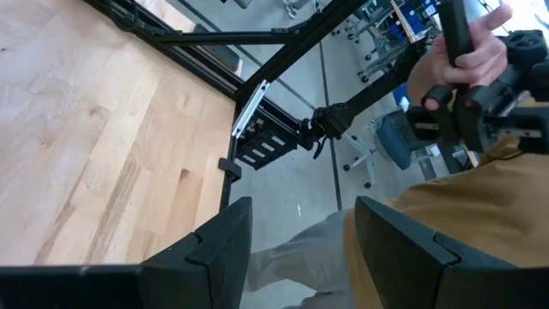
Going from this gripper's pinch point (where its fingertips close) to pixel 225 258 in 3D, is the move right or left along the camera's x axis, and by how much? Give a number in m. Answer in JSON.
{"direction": "left", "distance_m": 0.023}

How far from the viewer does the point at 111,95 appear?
48.8 cm

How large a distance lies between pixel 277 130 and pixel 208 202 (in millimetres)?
371

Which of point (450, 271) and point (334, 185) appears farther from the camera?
point (334, 185)

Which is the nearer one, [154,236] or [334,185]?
[154,236]

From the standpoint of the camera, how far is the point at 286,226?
1972 mm

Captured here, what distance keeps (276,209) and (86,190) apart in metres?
1.637

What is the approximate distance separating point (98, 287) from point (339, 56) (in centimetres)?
516.4

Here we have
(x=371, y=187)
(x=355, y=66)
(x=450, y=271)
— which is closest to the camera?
(x=450, y=271)

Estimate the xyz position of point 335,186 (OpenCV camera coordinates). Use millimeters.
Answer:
(582, 290, 2747)

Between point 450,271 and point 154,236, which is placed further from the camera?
point 154,236

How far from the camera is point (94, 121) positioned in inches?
17.49

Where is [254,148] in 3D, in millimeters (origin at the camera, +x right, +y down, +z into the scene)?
(-70, -26, 870)

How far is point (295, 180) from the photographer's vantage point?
2309 mm

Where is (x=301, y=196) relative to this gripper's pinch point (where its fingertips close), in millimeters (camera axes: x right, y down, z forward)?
(190, 303, 2150)

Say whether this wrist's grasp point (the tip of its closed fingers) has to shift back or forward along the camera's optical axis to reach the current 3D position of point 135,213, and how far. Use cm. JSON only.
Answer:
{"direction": "forward", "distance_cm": 31.7}

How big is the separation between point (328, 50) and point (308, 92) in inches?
64.56

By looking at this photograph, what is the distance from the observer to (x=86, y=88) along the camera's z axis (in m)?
0.459

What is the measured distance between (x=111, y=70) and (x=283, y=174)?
70.13 inches

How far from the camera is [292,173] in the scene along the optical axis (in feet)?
7.665

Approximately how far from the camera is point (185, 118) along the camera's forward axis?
1.931ft

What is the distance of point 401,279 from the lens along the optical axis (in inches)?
2.88

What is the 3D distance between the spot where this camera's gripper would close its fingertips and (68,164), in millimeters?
415

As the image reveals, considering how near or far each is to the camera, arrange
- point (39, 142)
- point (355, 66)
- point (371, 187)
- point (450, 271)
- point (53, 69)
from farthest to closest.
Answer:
point (355, 66), point (371, 187), point (53, 69), point (39, 142), point (450, 271)

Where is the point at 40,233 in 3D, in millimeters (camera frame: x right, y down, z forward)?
(-289, 94, 336)

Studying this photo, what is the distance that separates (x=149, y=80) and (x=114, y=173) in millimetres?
227

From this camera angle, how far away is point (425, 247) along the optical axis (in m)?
0.065
